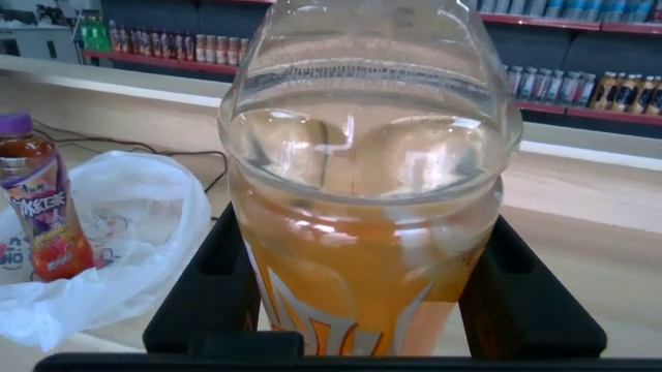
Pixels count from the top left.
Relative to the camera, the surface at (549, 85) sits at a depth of 177 cm.
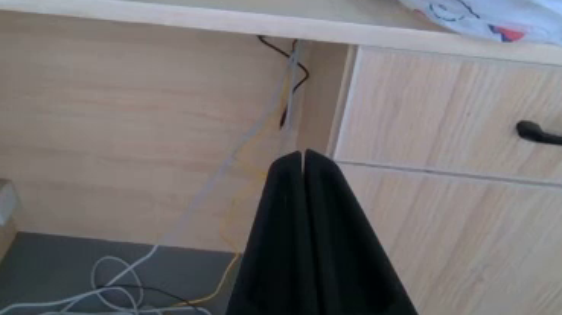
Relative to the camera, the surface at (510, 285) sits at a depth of 63 cm.
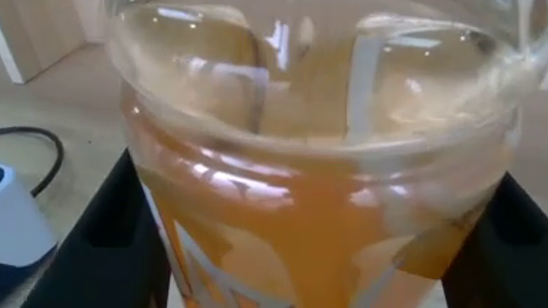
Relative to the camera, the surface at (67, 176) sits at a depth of 35 cm.
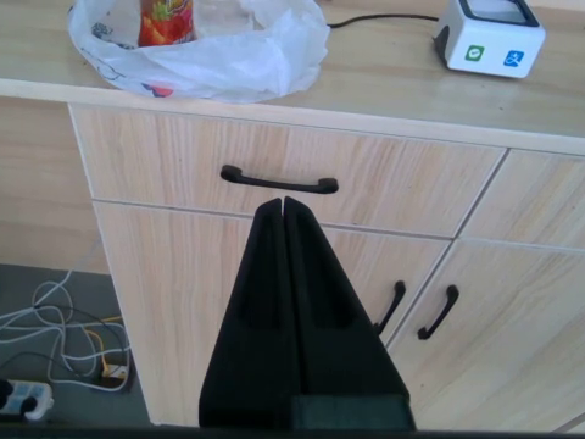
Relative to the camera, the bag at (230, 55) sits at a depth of 32 cm.
